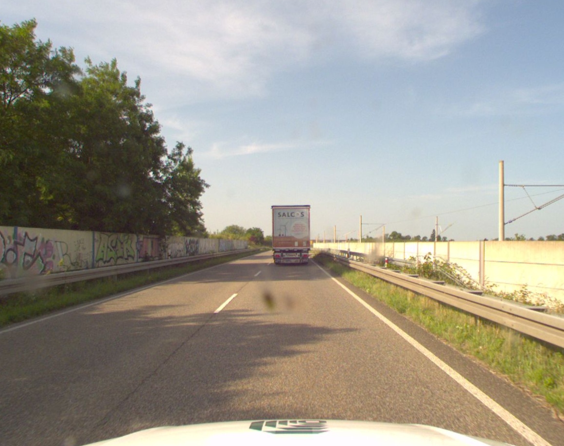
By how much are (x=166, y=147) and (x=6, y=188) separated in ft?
46.9

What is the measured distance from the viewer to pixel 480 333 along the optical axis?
672 cm

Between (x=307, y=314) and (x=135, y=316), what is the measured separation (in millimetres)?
3649

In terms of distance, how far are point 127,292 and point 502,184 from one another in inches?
833

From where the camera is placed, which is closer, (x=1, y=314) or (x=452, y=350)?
(x=452, y=350)

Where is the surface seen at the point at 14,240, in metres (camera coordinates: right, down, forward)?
(-8.54, 0.57, 15.05)

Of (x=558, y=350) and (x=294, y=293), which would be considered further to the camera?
(x=294, y=293)

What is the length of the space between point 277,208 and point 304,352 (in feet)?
81.9

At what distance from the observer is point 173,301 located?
12.4 meters

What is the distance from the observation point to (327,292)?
1461cm

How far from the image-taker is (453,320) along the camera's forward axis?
8.17 meters

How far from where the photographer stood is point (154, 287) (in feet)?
54.6

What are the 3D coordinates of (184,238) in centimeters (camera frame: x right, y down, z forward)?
(-800, 129, 3860)

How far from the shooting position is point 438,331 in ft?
24.5

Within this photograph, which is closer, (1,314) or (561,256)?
(1,314)

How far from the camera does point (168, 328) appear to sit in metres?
8.45

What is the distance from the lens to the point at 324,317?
9414mm

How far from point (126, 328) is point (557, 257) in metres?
18.5

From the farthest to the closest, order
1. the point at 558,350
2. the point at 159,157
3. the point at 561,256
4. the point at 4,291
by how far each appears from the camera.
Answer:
the point at 159,157 > the point at 561,256 > the point at 4,291 > the point at 558,350

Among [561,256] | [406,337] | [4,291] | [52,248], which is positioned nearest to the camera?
[406,337]

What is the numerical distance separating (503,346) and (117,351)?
5.21 m

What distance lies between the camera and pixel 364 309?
10.7 metres

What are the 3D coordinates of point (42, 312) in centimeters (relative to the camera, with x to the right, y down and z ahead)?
(-540, 199, 1053)
